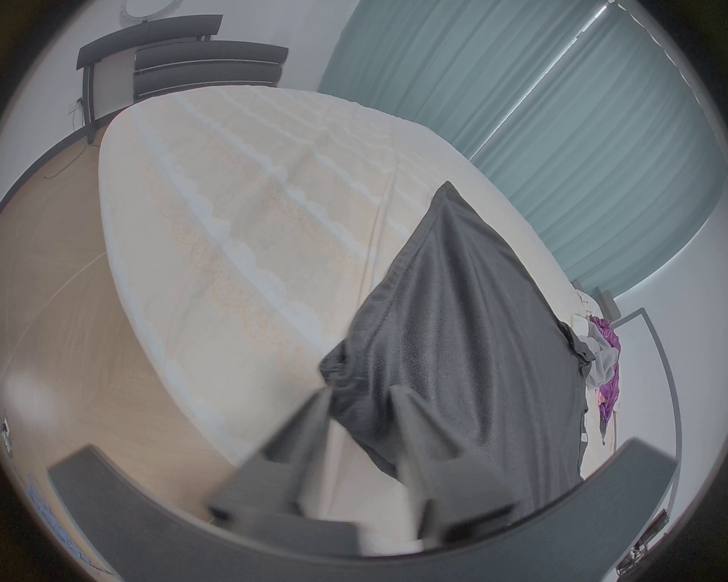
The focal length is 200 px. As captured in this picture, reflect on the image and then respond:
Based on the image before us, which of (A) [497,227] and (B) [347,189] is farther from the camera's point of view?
(A) [497,227]

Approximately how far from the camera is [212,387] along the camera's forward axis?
80 millimetres

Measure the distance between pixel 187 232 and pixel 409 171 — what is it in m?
0.331

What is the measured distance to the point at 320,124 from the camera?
0.891 feet

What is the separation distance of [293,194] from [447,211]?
9.11 inches

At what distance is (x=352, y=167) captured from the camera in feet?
0.742

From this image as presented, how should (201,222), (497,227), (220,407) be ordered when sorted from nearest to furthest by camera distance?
(220,407), (201,222), (497,227)

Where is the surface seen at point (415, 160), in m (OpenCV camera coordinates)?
(0.112, -0.282, 0.369)

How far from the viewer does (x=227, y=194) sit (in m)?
0.126

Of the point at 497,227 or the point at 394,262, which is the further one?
the point at 497,227

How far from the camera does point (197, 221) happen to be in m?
0.107

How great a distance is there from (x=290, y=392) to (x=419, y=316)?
10.5cm

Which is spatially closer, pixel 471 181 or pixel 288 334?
pixel 288 334

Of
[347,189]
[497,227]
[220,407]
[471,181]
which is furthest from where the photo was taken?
[471,181]

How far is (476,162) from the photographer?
3.956ft

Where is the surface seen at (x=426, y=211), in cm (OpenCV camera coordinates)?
(8.8, -11.1, 25.5)

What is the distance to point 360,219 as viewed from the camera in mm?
181

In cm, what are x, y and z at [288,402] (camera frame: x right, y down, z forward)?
(-3.9, 5.8, 9.0)

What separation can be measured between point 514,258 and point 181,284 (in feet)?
1.570

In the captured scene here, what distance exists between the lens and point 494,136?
1.020 metres

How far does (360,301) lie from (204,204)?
0.139 metres

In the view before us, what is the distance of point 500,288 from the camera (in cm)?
25.3

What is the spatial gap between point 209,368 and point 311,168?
203 mm
